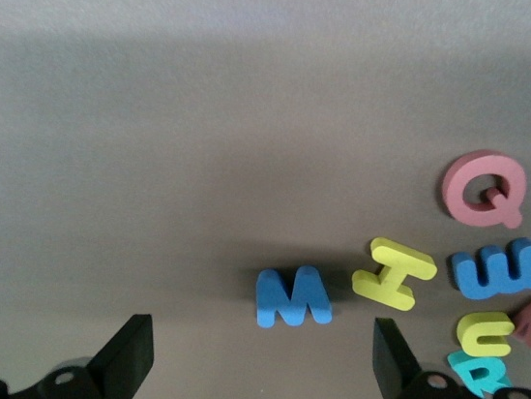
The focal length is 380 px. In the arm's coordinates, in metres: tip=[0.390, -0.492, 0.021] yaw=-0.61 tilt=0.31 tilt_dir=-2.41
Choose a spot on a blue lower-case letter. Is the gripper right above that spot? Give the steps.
Blue lower-case letter: at (275, 300)
Going straight down, the gripper lands at: (269, 301)
Error right in the picture: about 0.002 m
Error up in the picture: about 0.000 m
Picture right, in the arm's axes = (cos(yaw), sin(yaw)) = (cos(-0.61), sin(-0.61)) = (0.820, -0.573)
Picture up, in the arm's axes = (-sin(yaw), cos(yaw)) = (0.573, 0.820)
Move = error right * picture right + error up * picture up = 0.002 * (0.820, -0.573) + 0.000 * (0.573, 0.820) = (0.002, -0.001) m
Goal = tip + move = (0.390, -0.492) + (0.002, -0.001) = (0.392, -0.493) m
Length of the move = sqrt(0.002^2 + (-0.001)^2) = 0.002 m
Lined up (within 0.02 m)? 0.002 < 0.02, so yes
